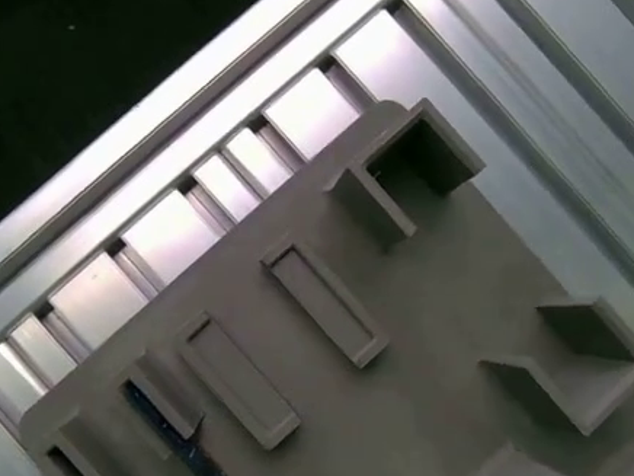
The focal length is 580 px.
[request] Next: overall length of the grey holder block at (294, 265).
[reply] Looks like 5.6 centimetres.
[request] 4 centimetres: is the grey holder block at (294, 265) wider than that? True or false?
[reply] False.
[request] At what distance from the camera does the grey holder block at (294, 265) appear?
[reply] 22.6 centimetres or so.
